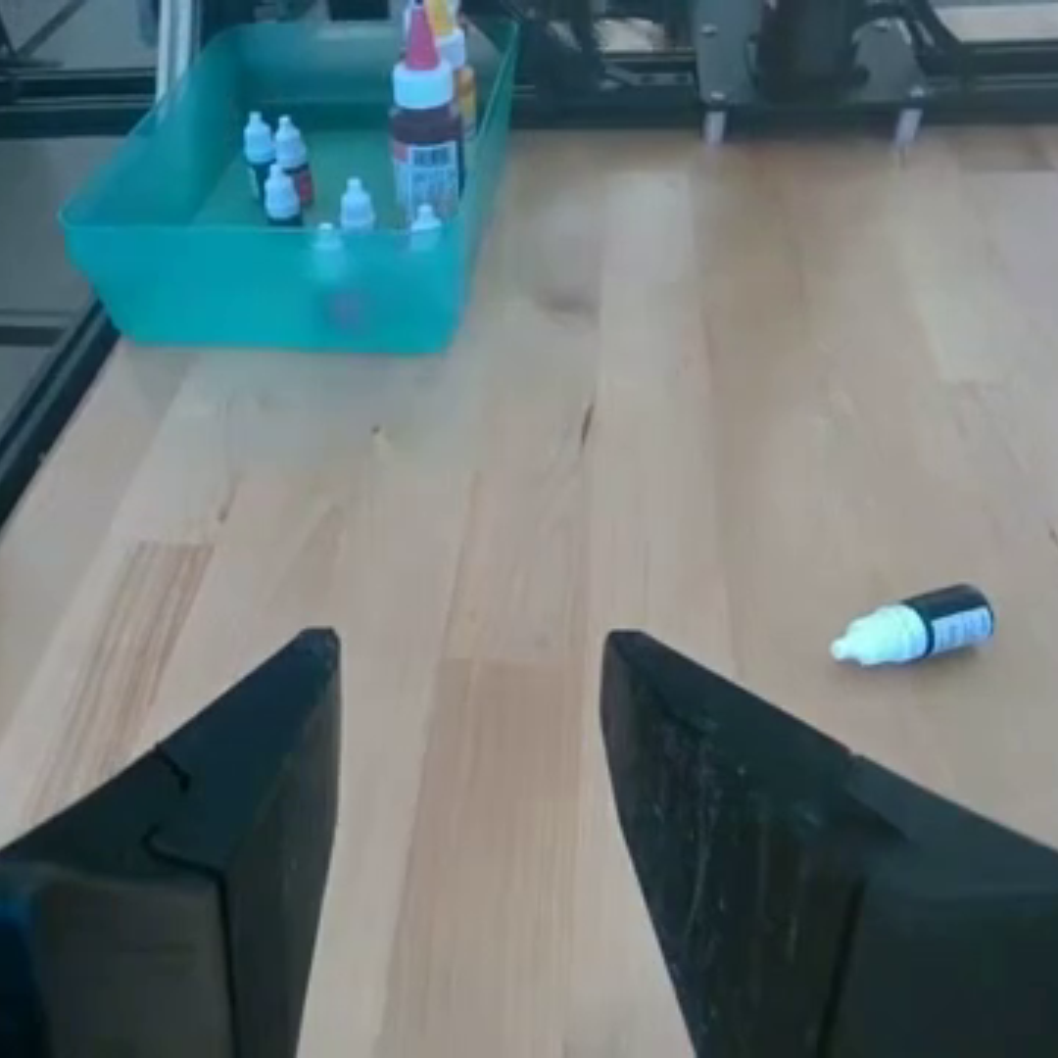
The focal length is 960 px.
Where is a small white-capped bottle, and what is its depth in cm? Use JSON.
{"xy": [938, 621], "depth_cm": 29.4}
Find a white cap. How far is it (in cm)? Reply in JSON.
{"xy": [357, 207], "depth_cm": 46.6}
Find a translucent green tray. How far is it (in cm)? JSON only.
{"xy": [207, 277], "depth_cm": 43.0}
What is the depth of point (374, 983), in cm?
24.9
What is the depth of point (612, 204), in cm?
52.8
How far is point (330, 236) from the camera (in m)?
0.403
